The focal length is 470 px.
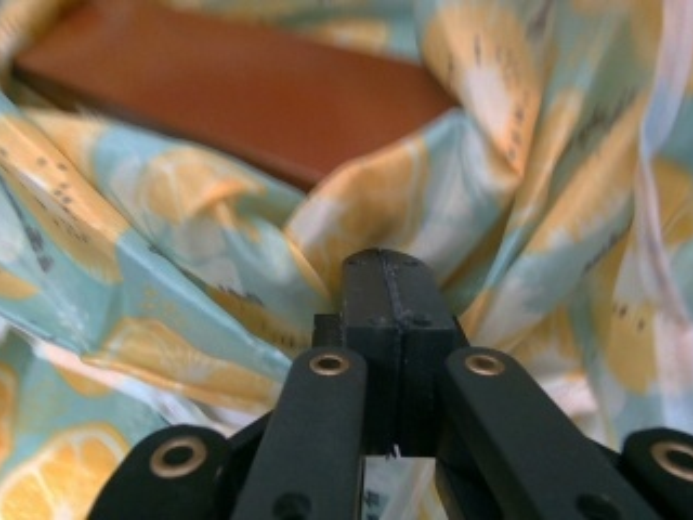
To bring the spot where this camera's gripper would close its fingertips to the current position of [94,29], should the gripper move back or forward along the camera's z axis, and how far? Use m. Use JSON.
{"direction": "forward", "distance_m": 0.055}

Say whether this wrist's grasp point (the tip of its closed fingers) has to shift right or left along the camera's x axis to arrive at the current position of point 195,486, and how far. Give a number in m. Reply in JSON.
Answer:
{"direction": "left", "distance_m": 0.024}

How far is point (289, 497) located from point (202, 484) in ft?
0.037

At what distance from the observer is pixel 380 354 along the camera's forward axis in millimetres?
76

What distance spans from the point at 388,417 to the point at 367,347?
0.040 ft

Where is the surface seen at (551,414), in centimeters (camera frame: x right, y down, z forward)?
(2.7, 2.0, 6.2)

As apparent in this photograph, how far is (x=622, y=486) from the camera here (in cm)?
5.0

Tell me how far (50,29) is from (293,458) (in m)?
0.190

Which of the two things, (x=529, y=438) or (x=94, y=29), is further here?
(x=94, y=29)

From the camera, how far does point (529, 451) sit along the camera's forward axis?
0.183ft

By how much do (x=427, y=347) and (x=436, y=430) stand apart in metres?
0.014

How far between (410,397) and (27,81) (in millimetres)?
177

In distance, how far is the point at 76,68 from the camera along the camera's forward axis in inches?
6.17

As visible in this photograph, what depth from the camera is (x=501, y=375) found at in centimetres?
7.0

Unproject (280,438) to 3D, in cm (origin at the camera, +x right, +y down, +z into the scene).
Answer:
(-0.8, 2.1, 5.5)

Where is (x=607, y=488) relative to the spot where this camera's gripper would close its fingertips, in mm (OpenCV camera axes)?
(21, 18, -63)

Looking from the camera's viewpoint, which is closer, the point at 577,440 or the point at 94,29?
the point at 577,440

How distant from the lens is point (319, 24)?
0.757 ft

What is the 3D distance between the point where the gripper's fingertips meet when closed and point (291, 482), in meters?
0.066

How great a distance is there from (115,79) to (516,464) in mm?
158

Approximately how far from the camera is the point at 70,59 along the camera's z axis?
16.0 cm

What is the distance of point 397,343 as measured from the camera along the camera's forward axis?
0.077 m

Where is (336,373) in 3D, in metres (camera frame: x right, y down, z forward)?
(-0.001, 0.016, 0.068)

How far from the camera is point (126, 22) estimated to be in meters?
0.167
